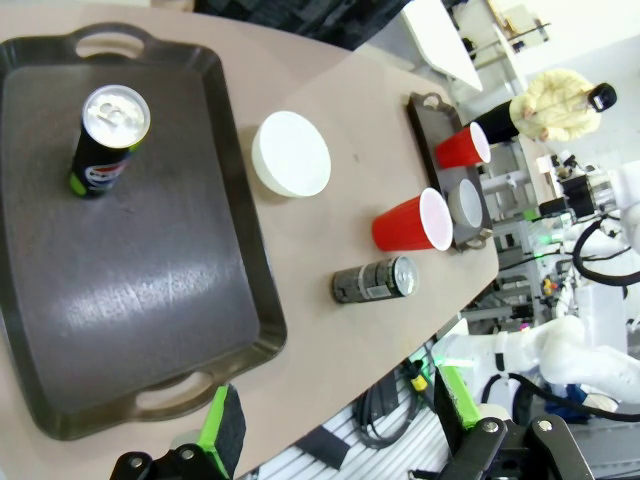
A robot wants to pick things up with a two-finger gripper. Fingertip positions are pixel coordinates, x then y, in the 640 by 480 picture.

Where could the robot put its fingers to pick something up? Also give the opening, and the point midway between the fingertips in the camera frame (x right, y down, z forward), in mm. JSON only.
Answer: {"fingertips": [[68, 114], [146, 154]], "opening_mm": 74, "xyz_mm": [-163, -86, 238]}

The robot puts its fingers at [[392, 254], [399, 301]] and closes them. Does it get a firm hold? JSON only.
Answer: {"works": true}

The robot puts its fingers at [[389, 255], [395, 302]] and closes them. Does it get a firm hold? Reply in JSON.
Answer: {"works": true}

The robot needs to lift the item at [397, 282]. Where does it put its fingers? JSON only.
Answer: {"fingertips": [[382, 252], [391, 306]]}

